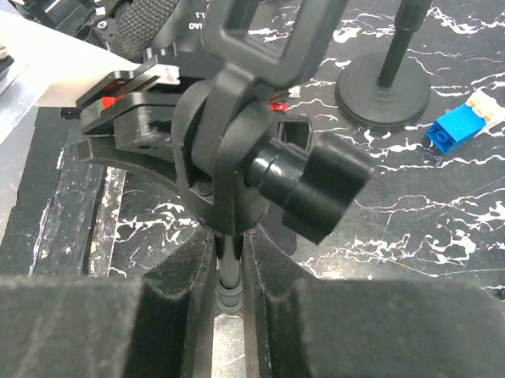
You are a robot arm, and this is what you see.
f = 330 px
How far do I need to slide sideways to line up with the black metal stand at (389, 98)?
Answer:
right 0.184 m
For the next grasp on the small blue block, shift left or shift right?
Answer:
right
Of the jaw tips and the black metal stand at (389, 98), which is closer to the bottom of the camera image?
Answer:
the jaw tips
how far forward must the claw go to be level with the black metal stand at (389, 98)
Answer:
0.243 m
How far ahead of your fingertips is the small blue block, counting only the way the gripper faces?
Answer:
0.188 m
